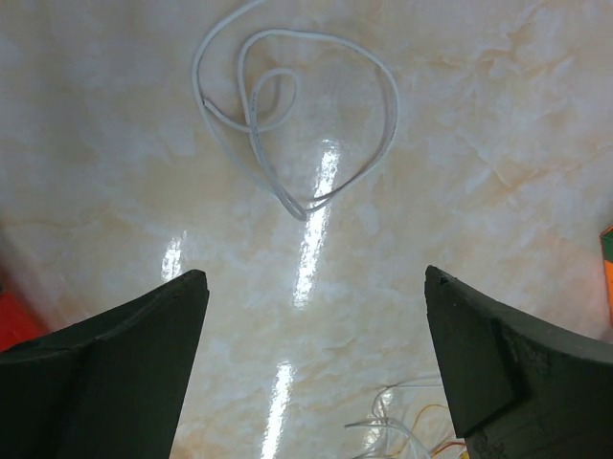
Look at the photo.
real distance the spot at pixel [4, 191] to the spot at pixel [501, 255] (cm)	34
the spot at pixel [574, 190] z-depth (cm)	31
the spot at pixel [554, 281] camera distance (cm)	34
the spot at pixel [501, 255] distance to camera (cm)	31
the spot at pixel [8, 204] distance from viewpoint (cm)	19
